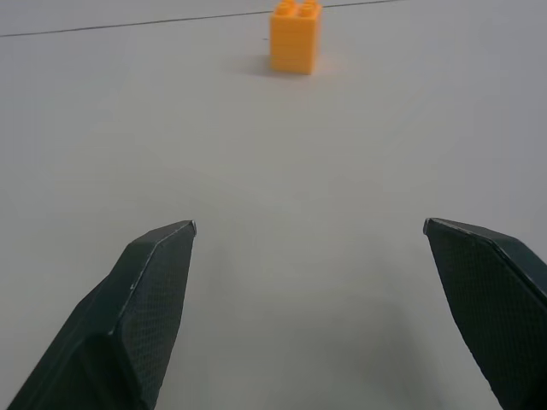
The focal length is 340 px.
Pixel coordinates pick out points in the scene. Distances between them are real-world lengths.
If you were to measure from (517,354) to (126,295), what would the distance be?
0.074 meters

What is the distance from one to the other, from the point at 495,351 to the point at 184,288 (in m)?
0.073

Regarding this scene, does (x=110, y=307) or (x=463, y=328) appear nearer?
(x=110, y=307)

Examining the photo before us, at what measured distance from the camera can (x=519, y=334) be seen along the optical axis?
2.48 inches

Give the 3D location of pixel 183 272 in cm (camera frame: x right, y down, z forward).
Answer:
(-2.4, 1.8, 9.0)

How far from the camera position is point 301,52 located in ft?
0.673

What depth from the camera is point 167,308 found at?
0.077 meters

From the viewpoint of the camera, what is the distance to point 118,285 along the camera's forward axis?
6.2cm

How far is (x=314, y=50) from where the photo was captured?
0.204 meters

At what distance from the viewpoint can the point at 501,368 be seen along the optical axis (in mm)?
68

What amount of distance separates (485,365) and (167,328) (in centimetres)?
7.1

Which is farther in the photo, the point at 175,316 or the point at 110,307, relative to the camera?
the point at 175,316

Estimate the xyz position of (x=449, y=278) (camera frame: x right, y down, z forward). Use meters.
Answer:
(0.047, 0.019, 0.089)

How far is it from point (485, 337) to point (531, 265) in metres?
0.020

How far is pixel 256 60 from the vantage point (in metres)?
0.223

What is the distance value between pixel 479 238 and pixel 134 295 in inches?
2.87

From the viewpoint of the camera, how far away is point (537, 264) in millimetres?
65

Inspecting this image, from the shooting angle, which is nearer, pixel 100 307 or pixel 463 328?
pixel 100 307

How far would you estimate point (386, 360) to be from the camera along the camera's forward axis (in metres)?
0.089

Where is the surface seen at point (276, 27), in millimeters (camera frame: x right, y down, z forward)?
(2, -107, 200)
